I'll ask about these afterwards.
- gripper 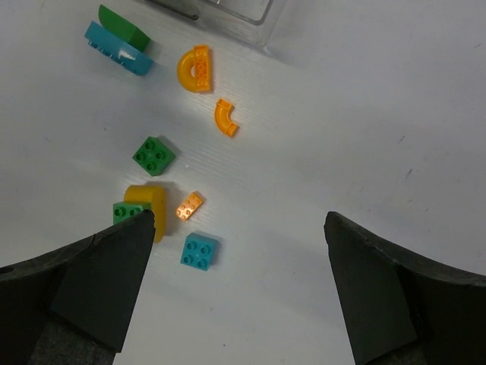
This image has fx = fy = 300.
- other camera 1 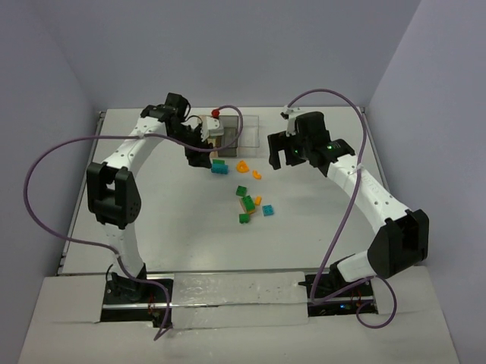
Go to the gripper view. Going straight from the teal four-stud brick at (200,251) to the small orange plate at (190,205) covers 52 millimetres.
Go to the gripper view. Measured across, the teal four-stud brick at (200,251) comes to 36 millimetres.
